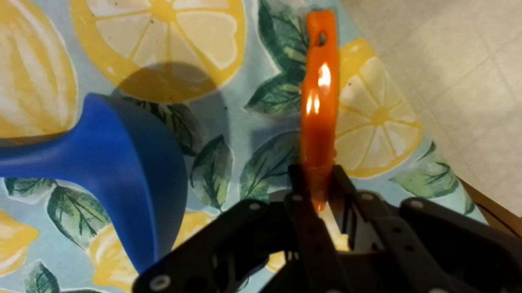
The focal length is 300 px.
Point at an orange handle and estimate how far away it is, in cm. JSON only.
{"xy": [319, 94], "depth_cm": 14.3}
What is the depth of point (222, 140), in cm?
16.1
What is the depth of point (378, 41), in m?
0.881
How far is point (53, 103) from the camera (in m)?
0.148
